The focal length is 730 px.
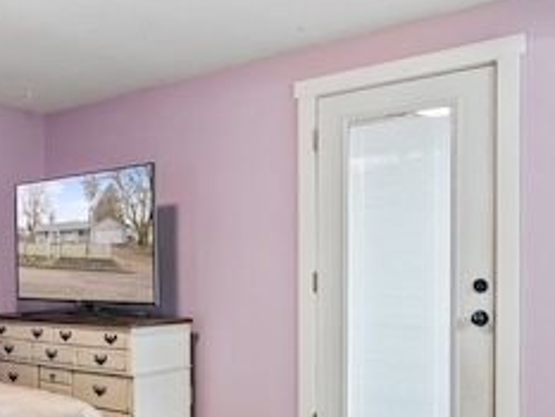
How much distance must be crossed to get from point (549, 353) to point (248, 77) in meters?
2.14

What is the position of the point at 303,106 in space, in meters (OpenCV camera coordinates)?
(0.12, -0.53, 3.93)

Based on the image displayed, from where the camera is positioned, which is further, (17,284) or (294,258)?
(17,284)

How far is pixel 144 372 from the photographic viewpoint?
385cm

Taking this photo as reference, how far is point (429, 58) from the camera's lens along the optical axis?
3.53 m

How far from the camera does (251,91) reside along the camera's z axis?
4.16 m

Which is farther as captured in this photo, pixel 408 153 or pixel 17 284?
pixel 17 284

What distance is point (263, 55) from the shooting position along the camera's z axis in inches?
161

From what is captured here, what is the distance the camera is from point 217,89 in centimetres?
431

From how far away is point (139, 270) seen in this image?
406 centimetres

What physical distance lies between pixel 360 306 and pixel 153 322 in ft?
3.74

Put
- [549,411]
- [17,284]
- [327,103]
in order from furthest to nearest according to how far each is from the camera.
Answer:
[17,284]
[327,103]
[549,411]

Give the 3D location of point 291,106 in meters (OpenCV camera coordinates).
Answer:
(0.06, -0.54, 4.00)

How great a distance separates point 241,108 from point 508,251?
170cm

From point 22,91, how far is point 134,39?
4.28 ft

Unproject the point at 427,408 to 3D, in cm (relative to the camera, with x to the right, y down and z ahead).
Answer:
(70, 95, 346)

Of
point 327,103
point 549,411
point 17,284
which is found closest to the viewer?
point 549,411

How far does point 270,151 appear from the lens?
13.3ft

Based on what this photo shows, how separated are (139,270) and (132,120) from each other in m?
1.13

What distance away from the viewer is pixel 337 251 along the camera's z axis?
3.78m

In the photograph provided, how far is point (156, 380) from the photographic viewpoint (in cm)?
393

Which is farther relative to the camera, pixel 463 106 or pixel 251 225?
pixel 251 225

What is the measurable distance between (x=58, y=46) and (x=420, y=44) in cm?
180
